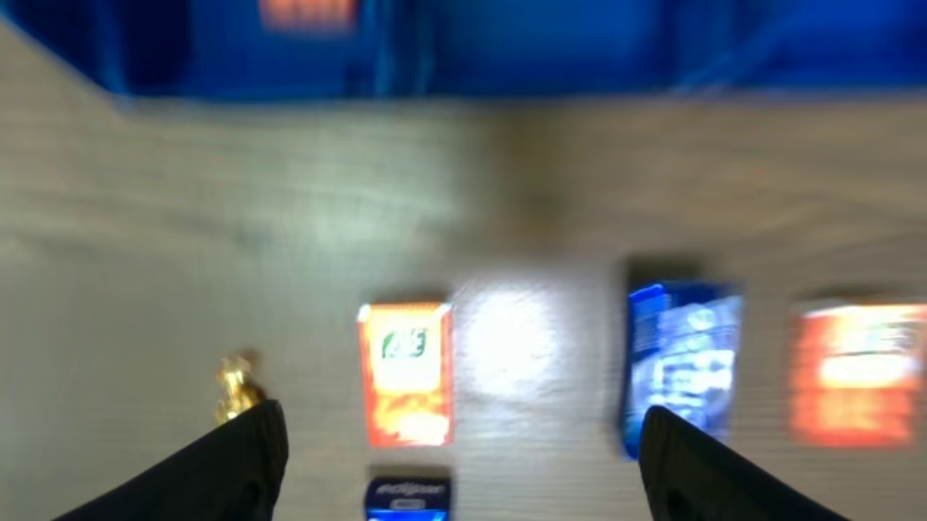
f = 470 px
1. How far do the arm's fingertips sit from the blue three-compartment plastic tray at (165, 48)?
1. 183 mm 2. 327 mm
1. 183 mm
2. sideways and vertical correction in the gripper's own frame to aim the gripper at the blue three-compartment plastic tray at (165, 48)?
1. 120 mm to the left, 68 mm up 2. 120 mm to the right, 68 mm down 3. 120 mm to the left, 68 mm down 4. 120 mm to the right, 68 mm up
1. 120 mm to the left, 68 mm up
